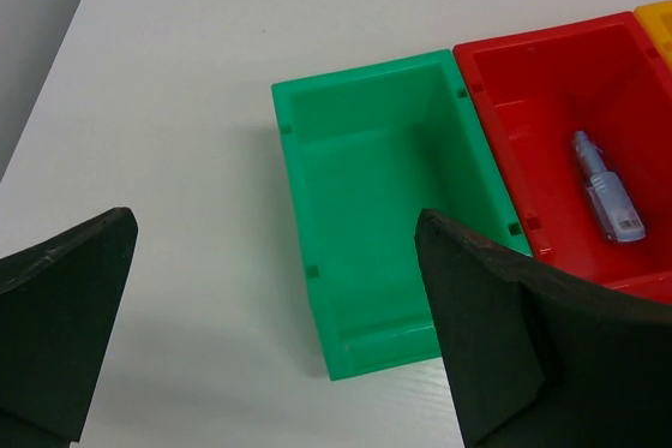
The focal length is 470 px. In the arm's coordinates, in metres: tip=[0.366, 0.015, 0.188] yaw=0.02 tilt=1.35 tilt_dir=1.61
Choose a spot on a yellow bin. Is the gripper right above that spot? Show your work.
Yellow bin: at (652, 18)
Going straight down, the gripper lands at: (303, 291)
Gap right in the picture ≈ 0.223 m
Gap up in the picture ≈ 0.162 m
Picture right, in the arm's axes = (cos(yaw), sin(yaw)) = (cos(0.02), sin(0.02)) = (1.000, 0.020)
Picture up, in the arm's axes = (-sin(yaw), cos(yaw)) = (-0.020, 1.000)
Move = gap right × picture right + gap up × picture up = 0.223 × (1.000, 0.020) + 0.162 × (-0.020, 1.000) = (0.220, 0.166) m
Goal = tip + move = (0.366, 0.015) + (0.220, 0.166) = (0.586, 0.181) m
Length of the move = √(0.220² + 0.166²) = 0.276 m
Lined up (within 0.02 m)? 0.276 ≥ 0.02, so no
